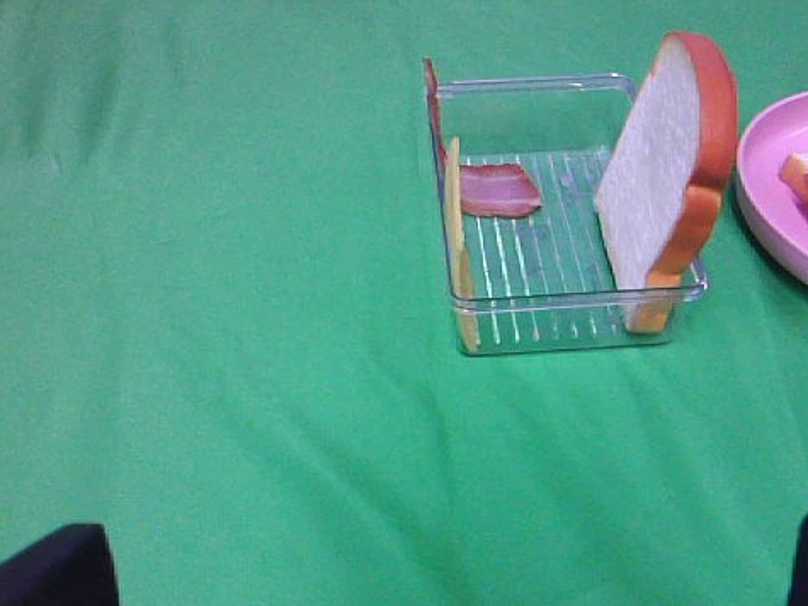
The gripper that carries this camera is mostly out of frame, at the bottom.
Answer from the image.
To center the gripper on the bread slice near (672, 159), go left or right?
(A) right (B) left
(A)

Checking: how far is the bread slice near (672, 159) from my camera right now?
(A) 0.413 m (B) 0.854 m
(A)

